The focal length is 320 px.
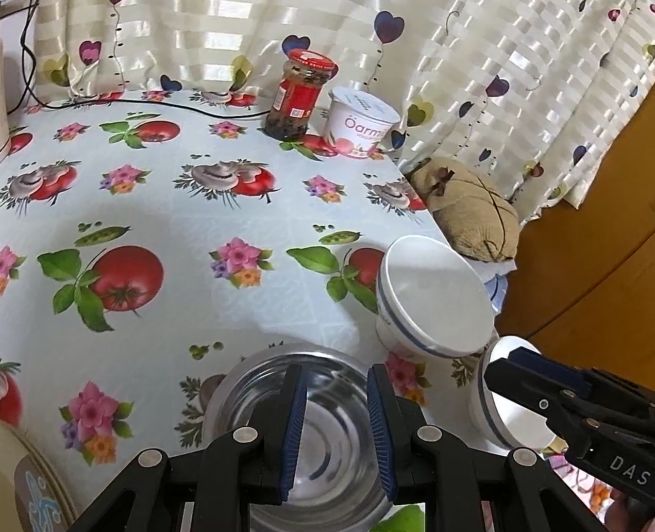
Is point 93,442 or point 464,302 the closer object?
point 93,442

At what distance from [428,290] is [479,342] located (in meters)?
0.069

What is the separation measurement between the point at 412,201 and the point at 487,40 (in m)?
0.395

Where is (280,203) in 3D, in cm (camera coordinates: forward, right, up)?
(34.8, -5.2, 7.0)

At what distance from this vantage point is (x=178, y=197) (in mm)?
299

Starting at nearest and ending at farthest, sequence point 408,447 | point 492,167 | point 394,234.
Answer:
1. point 408,447
2. point 394,234
3. point 492,167

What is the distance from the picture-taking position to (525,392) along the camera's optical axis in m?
0.123

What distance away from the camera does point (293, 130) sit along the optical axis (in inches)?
17.08

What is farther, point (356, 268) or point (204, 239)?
point (356, 268)

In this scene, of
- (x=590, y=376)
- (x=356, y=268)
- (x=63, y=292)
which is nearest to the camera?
(x=590, y=376)

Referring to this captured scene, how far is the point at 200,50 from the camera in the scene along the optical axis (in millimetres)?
397

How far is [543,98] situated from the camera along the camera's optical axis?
0.605 m

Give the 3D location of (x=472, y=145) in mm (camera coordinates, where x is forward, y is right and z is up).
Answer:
(746, 383, 331)

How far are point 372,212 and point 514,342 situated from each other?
0.234 m

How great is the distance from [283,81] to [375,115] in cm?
14.1

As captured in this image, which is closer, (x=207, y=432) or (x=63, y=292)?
(x=207, y=432)

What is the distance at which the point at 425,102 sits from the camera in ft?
1.934

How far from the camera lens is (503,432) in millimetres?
190

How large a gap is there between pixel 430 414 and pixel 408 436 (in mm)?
198

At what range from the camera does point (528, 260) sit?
0.888 meters

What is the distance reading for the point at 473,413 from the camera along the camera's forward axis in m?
0.231

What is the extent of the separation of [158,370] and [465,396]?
0.886 ft

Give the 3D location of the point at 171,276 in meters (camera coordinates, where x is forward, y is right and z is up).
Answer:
(0.242, -0.130, -0.006)
